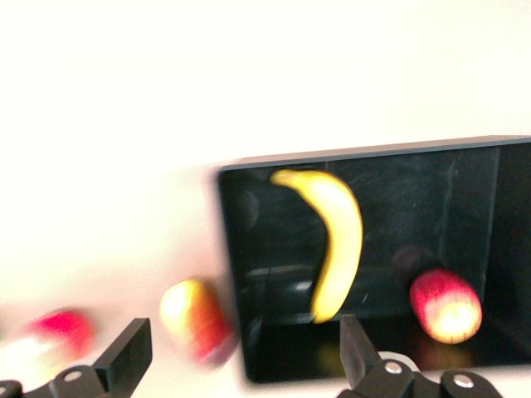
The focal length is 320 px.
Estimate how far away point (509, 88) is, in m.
0.346
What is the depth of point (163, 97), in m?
0.351
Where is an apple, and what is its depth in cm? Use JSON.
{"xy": [446, 305], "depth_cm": 35.1}
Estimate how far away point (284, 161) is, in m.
0.353
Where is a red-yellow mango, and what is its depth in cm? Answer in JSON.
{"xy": [196, 322], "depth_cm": 37.2}
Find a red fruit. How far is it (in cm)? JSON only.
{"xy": [59, 332], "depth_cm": 38.4}
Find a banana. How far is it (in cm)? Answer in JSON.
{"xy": [338, 240], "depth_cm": 35.6}
